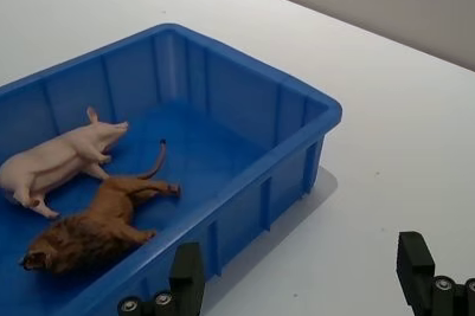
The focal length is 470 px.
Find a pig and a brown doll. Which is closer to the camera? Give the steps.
Pig: pixel (56, 162), depth ≈ 30.9 cm
Brown doll: pixel (94, 226), depth ≈ 26.7 cm
Compare the depths: 26.7 < 30.9
Closer: brown doll
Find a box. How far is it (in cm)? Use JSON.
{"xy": [267, 173], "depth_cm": 26.3}
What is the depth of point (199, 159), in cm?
36.2
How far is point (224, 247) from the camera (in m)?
0.279
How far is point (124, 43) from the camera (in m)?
0.356
